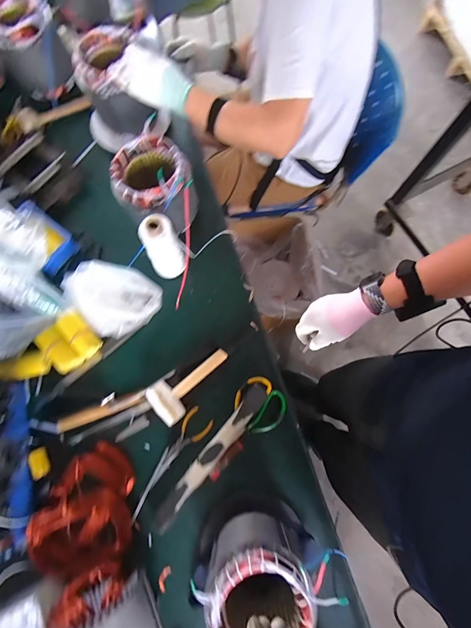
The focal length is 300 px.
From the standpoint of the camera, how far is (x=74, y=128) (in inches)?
32.26

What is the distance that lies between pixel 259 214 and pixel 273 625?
1054mm

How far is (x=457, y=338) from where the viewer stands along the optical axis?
1.535 metres

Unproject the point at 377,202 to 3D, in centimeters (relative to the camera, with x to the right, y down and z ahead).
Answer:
(86.3, -67.7, 181.4)

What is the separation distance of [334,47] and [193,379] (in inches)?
30.71

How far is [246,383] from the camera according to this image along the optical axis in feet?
2.093

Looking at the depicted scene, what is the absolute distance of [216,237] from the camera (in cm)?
70.6

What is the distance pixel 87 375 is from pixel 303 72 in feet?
2.504

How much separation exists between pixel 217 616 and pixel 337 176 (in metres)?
1.291

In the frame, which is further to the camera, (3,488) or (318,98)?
(318,98)

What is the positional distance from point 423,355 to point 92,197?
0.891 meters

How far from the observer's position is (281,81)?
1.903 ft

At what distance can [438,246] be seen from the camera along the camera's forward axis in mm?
1691

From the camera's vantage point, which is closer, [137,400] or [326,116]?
[137,400]

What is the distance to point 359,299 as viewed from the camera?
45.5 centimetres

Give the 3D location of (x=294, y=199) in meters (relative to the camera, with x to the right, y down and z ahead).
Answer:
(0.210, -0.407, 1.062)

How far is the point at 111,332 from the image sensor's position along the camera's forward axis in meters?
0.629

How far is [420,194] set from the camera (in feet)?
5.095

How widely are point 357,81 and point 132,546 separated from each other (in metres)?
1.169

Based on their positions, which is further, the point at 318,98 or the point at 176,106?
the point at 318,98

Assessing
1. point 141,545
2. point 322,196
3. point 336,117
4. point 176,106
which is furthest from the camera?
point 322,196

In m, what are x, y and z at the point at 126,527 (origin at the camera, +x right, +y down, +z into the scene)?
(-0.201, 0.393, 0.550)

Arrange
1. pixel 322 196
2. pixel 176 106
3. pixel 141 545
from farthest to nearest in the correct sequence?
1. pixel 322 196
2. pixel 176 106
3. pixel 141 545
